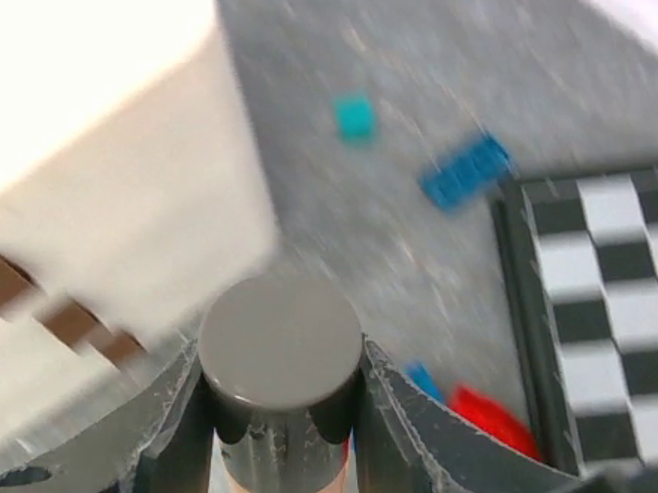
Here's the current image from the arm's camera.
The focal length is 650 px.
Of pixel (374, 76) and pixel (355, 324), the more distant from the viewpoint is pixel (374, 76).
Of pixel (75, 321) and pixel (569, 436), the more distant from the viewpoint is pixel (569, 436).
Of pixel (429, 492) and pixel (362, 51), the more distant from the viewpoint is pixel (362, 51).
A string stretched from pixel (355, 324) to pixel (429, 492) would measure 5.3 centimeters.
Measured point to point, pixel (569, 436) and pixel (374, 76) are 29.6 centimeters apart.
